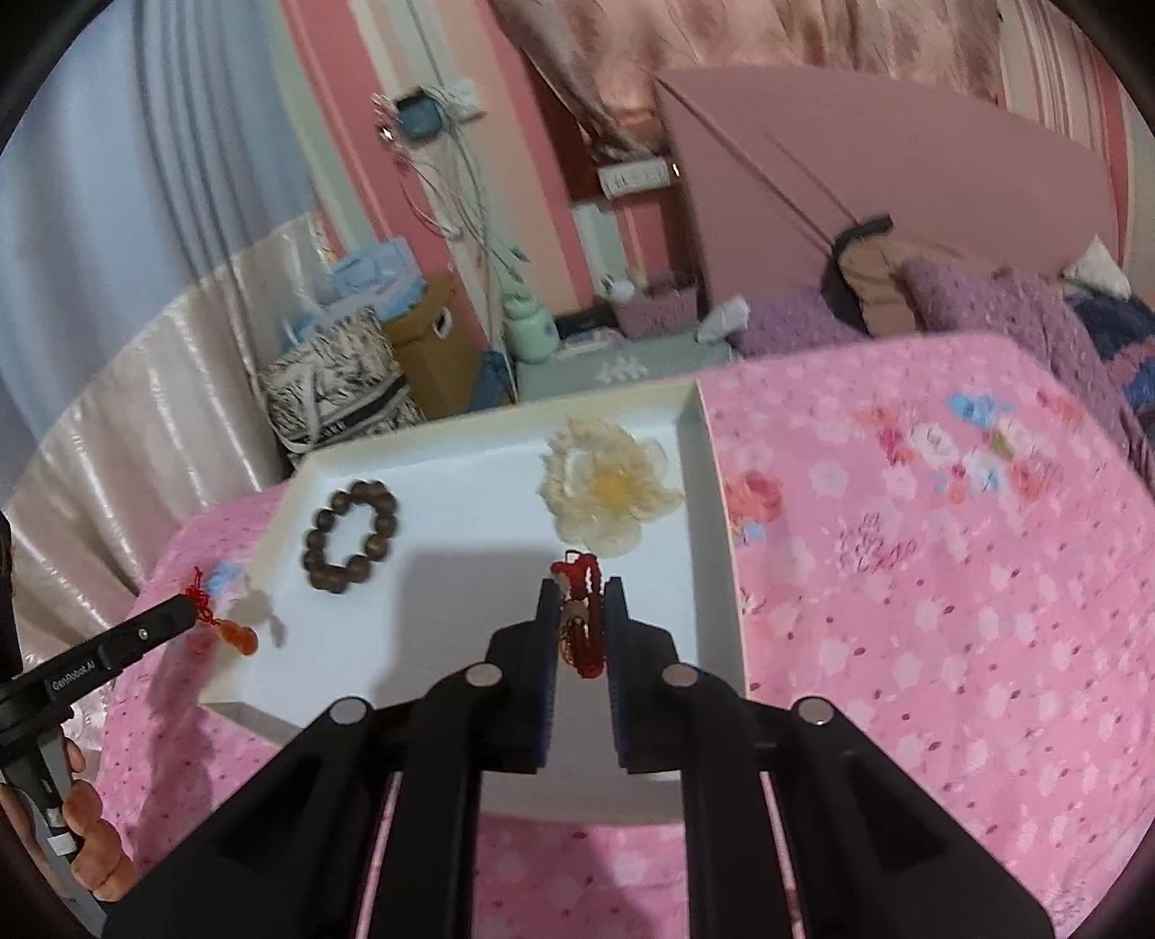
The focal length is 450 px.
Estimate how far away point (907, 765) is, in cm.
11.6
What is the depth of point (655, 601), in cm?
21.3
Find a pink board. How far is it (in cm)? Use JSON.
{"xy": [865, 180], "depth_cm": 65.3}
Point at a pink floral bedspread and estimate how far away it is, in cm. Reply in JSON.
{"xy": [939, 578], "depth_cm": 16.1}
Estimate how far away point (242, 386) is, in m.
0.519
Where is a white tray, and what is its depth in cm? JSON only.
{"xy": [469, 578], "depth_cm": 25.1}
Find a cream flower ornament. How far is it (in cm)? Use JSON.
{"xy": [611, 490], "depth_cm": 24.0}
